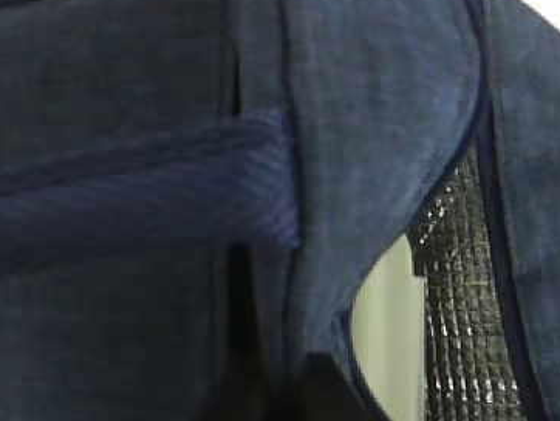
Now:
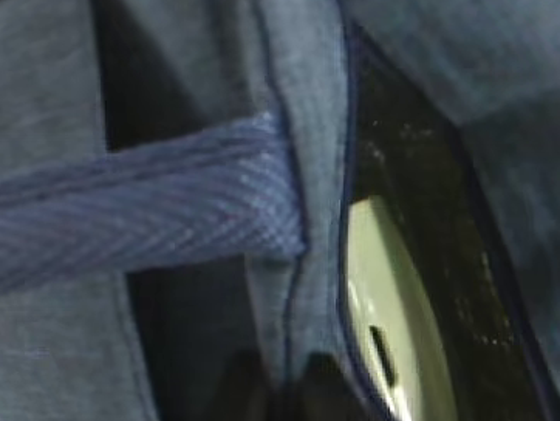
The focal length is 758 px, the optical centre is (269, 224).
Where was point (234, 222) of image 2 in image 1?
moved
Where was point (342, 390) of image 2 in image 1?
on the gripper
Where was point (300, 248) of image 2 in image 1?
moved
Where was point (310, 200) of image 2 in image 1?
moved
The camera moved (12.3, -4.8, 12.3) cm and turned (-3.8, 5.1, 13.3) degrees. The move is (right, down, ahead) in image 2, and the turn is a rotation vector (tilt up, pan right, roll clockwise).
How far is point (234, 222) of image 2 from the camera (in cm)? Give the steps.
Same point in image 1: it moved, so can't triangulate
Depth by eye ≈ 10.4 cm
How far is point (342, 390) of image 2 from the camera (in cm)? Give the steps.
Same point in image 1: it moves with the camera, so can't triangulate
Depth by eye ≈ 10.3 cm
